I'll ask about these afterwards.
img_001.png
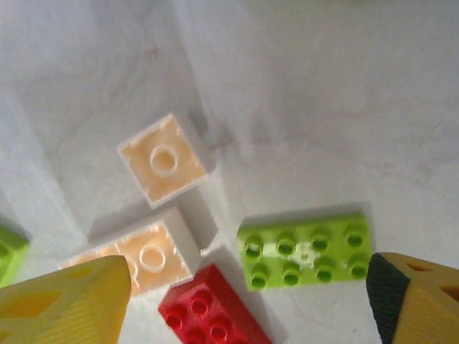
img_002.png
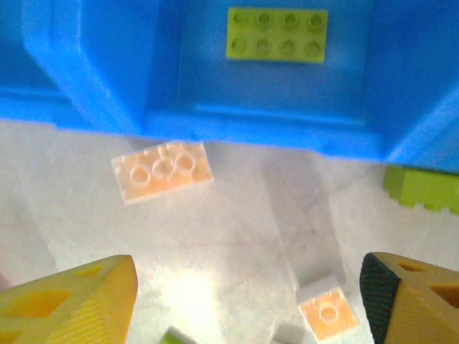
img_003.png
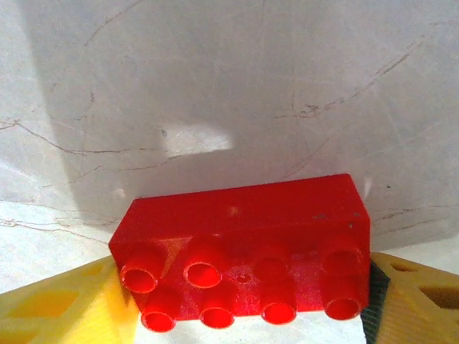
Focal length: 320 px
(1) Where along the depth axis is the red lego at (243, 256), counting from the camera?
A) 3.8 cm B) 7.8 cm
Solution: B
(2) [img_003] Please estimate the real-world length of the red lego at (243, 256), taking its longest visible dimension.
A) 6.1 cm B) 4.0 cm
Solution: A
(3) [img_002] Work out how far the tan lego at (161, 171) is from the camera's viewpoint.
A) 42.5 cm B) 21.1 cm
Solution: B
